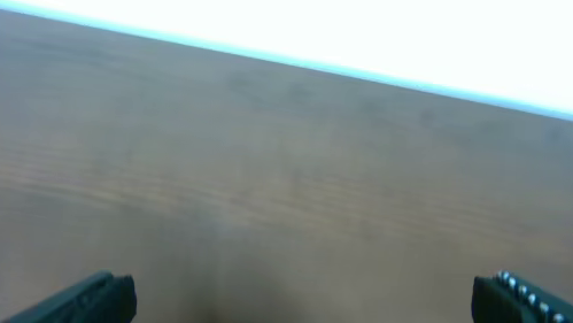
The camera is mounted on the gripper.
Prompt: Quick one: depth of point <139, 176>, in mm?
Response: 369 millimeters

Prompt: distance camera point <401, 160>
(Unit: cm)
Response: 47.0 centimeters

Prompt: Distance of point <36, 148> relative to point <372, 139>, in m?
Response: 0.378 meters

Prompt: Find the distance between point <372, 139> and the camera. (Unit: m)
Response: 0.494 meters

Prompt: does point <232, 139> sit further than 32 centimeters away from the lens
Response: yep

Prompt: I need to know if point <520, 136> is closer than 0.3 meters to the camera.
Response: nope

